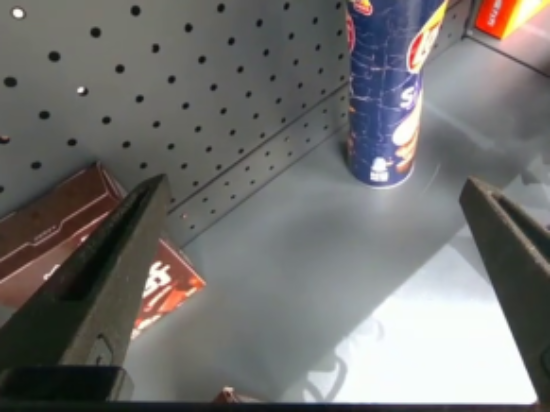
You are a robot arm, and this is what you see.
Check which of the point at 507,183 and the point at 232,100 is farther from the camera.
The point at 507,183
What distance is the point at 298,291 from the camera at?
Approximately 33.8 cm
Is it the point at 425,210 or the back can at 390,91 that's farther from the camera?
The point at 425,210
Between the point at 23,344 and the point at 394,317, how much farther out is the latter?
Approximately 24.6 cm
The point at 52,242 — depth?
Approximately 22.4 cm
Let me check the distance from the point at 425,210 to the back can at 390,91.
Approximately 14.2 cm
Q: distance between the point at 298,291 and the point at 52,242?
Approximately 19.7 cm
